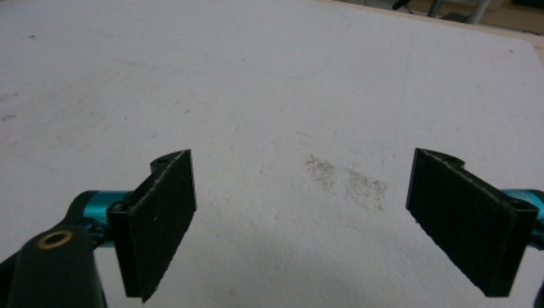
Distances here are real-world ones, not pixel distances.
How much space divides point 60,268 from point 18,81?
262 mm

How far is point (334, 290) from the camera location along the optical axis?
0.124 metres

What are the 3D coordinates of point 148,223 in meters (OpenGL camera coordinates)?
(-0.031, -0.018, -0.070)

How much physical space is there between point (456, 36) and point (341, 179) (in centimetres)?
26.4

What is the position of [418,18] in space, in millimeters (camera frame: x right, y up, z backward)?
(185, 170, -348)

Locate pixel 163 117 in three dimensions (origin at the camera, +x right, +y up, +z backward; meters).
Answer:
(-0.079, 0.026, -0.203)

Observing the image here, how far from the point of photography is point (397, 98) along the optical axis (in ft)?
0.741

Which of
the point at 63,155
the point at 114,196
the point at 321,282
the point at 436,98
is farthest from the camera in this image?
the point at 436,98

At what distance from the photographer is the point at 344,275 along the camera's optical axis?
0.128 metres

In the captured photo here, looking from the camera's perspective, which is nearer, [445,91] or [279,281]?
[279,281]

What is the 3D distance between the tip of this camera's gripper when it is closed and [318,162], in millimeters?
67

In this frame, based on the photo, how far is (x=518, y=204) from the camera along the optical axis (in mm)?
64

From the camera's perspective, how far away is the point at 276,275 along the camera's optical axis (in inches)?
5.03

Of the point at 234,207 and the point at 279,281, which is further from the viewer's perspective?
the point at 234,207

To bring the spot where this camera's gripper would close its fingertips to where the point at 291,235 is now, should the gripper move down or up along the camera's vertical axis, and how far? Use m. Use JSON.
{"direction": "down", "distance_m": 0.035}

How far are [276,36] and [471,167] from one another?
0.721 feet

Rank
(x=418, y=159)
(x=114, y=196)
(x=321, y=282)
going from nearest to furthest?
(x=114, y=196), (x=418, y=159), (x=321, y=282)

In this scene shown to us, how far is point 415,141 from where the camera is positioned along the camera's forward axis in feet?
0.629

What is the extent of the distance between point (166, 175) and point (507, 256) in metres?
0.088

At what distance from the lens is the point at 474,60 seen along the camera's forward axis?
274mm

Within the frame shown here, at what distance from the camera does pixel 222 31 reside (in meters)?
0.305

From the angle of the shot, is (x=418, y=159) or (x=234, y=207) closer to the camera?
(x=418, y=159)

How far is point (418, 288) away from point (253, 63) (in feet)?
0.701

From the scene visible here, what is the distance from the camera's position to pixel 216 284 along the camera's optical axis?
124mm

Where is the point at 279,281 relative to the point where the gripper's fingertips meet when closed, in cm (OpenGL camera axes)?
(-0.5, -5.1, -1.3)

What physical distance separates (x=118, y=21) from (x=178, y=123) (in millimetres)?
209

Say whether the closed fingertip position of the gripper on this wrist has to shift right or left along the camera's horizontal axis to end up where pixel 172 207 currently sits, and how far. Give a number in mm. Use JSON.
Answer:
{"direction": "left", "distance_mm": 38}
